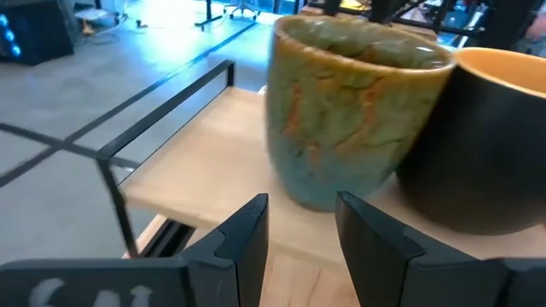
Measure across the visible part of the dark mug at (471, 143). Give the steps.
True size ≈ 11.9 cm
Endpoints: (471, 48), (471, 232)
Size in pixels = 232 - 48 = 184 px
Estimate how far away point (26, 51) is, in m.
2.282
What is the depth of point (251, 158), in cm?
22.8
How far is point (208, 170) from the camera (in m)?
0.210
